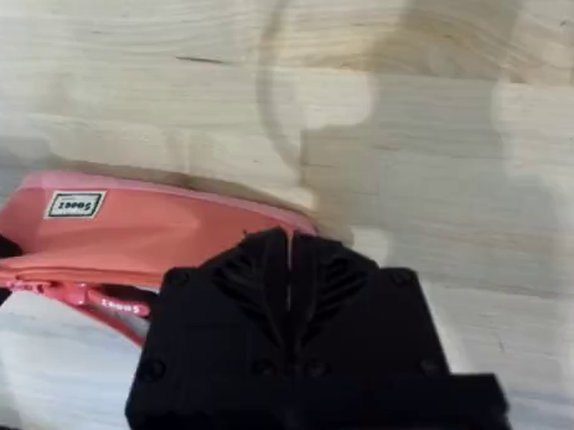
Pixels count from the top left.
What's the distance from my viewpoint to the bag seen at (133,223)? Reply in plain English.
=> The bag seen at (133,223) appears at a camera distance of 272 mm.
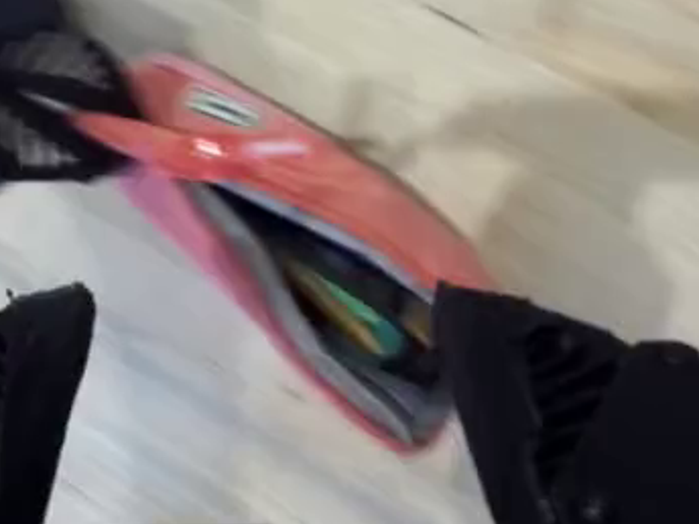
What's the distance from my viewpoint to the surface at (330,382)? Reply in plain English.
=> The surface at (330,382) appears at a camera distance of 350 mm.
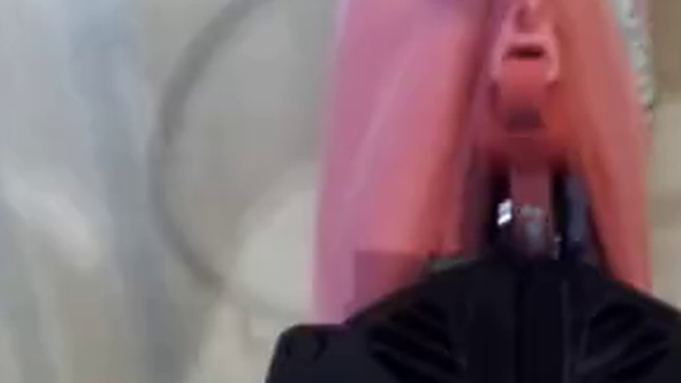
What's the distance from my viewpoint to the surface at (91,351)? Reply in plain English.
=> The surface at (91,351) appears at a camera distance of 328 mm.
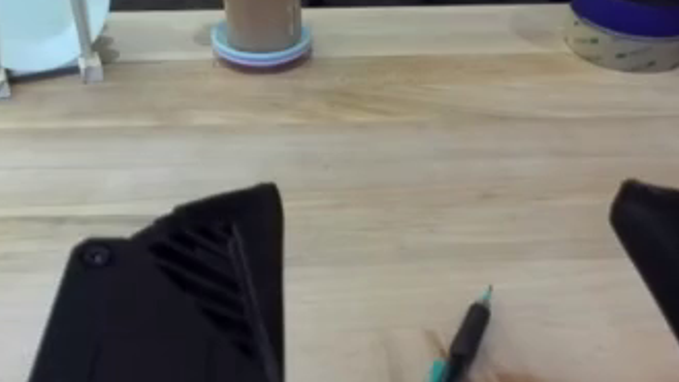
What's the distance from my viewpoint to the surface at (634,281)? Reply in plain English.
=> The surface at (634,281) appears at a camera distance of 412 mm.
